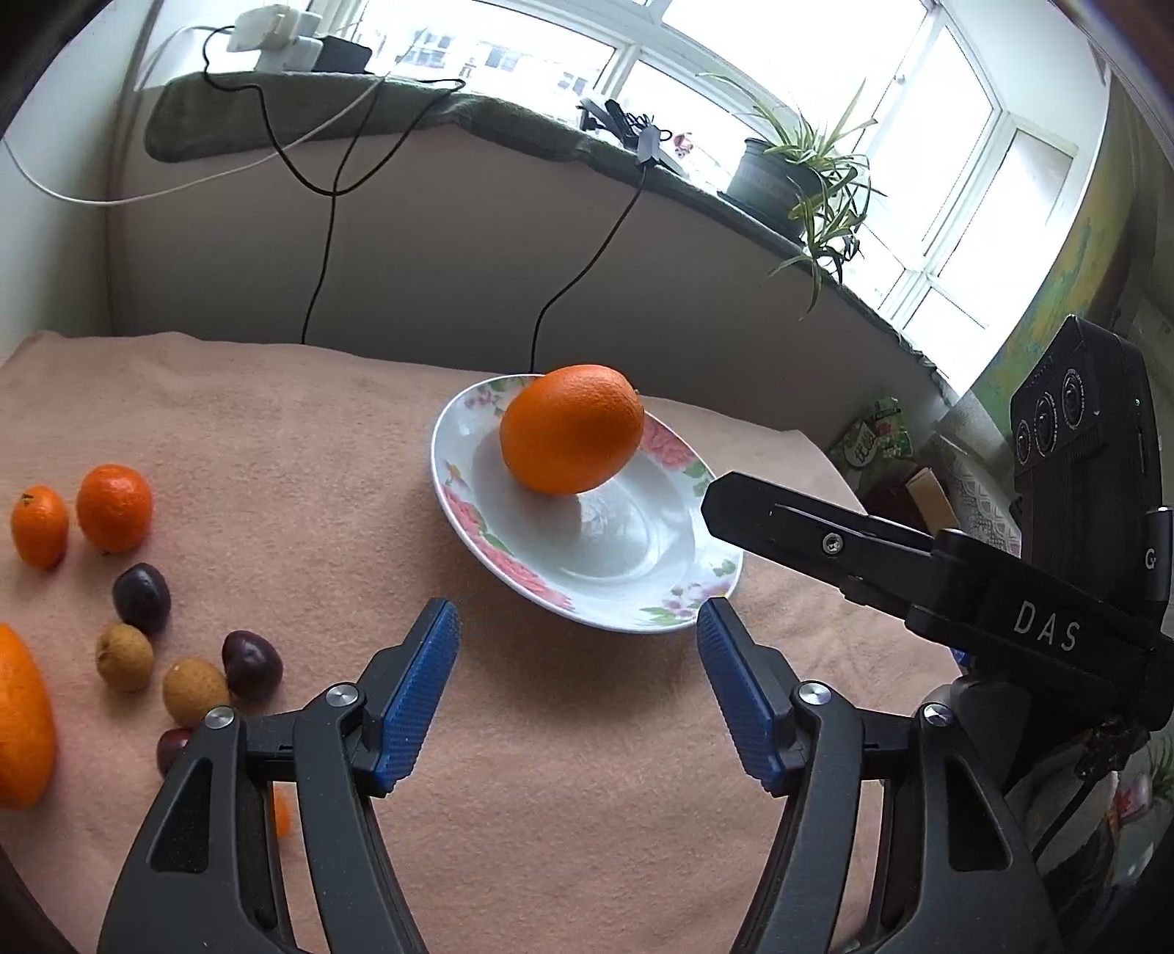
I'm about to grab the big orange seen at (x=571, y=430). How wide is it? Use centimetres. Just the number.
7.5

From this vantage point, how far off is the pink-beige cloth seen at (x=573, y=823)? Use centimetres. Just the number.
13.3

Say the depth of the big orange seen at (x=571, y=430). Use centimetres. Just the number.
20.8

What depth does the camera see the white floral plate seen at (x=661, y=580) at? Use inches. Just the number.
8.8

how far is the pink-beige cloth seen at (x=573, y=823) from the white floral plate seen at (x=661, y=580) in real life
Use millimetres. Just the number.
127

